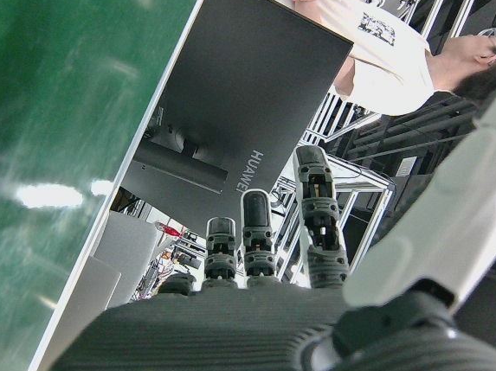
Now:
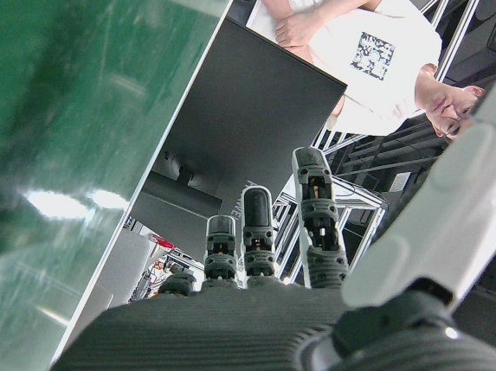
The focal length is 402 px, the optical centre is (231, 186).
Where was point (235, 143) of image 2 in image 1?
[239, 112]
